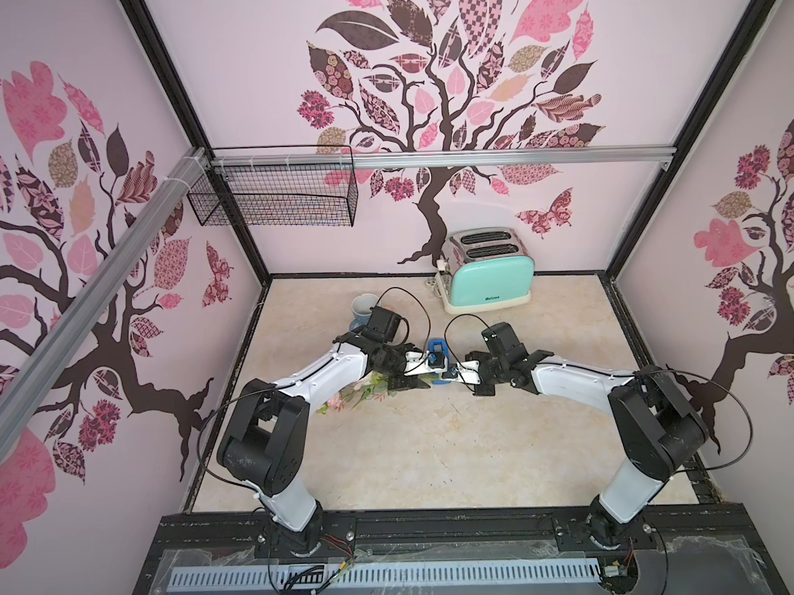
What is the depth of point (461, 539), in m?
0.76
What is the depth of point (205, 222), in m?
0.87
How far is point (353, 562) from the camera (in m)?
0.71
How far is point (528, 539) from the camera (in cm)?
75.0
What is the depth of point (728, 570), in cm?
73.1
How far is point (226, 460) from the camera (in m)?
0.47
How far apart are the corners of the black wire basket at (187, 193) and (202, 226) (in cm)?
7.9
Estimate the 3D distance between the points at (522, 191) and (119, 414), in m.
1.08
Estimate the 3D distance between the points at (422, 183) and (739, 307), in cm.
80.4
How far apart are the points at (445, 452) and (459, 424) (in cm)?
7.6
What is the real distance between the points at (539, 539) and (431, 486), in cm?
24.2
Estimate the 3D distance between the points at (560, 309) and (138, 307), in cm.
107.5
